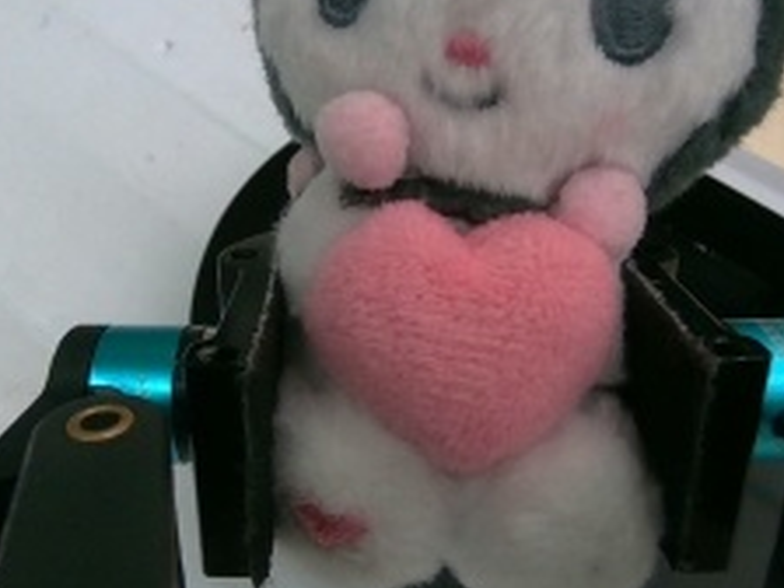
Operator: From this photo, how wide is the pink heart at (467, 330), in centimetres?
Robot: 2.2 centimetres
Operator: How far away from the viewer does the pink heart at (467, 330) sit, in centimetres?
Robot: 5.7 centimetres
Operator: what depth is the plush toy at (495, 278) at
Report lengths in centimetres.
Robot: 5.8 centimetres
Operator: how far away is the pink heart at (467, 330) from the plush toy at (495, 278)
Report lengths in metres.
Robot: 0.005 metres
